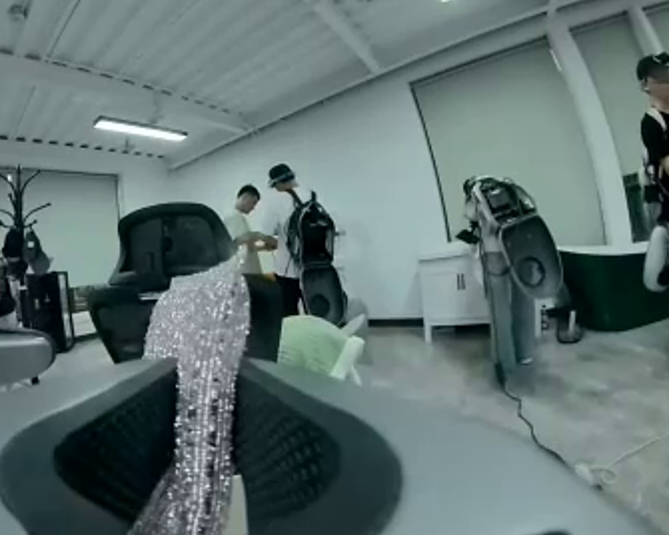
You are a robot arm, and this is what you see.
The point at x=288, y=0 and the point at x=372, y=230: which one is nearer to the camera?
Answer: The point at x=288, y=0.
Which is at less depth: the point at x=78, y=64 or the point at x=418, y=306?
Answer: The point at x=78, y=64.
i need the depth for the point at x=360, y=104
I need it in cm.
Answer: About 327 cm.
What's the camera's distance to the point at x=402, y=132? I need it in cm.
Answer: About 317 cm.
How far do you reckon the point at x=418, y=306 is from the point at x=78, y=64? I need it in cm.
Answer: About 402 cm.
